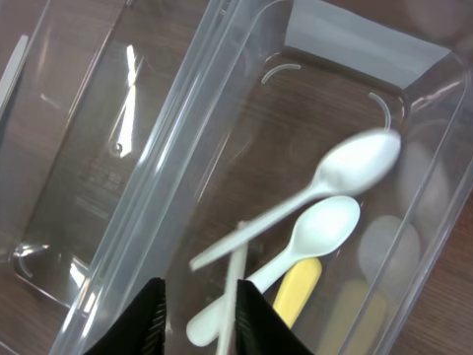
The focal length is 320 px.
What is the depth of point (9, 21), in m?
0.30
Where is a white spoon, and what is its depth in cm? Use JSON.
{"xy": [359, 161], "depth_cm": 23.1}
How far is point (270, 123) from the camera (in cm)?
25.1
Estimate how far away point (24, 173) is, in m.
0.29
